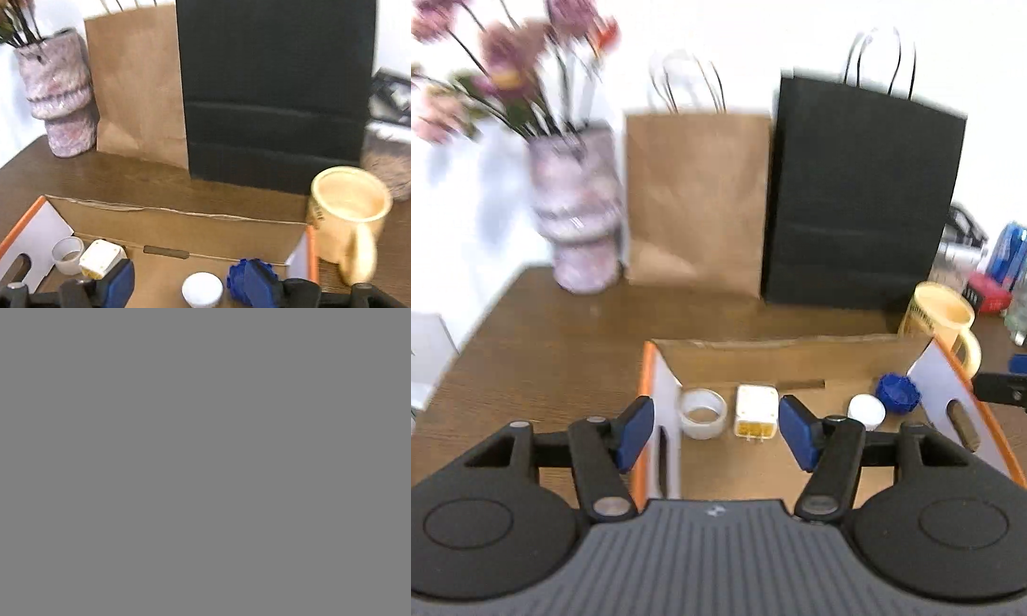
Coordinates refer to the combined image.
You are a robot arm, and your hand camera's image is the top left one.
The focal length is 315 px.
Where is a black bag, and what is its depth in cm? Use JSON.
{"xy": [276, 73], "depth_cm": 36.3}
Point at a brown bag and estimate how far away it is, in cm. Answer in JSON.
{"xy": [137, 81], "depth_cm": 49.1}
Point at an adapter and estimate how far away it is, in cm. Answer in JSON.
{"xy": [101, 258], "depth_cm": 34.3}
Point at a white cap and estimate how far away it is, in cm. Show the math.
Pixel: (202, 291)
Opposite edges: (181, 291), (223, 291)
Size in the image = 223 - 181 = 42 px
Actual size: about 4.4 cm
Distance from the camera = focal length * actual size / size in the image = 315 * 4.4 / 42 = 33.0 cm
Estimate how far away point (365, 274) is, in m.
0.271
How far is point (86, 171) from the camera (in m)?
0.557
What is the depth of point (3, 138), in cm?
84.6
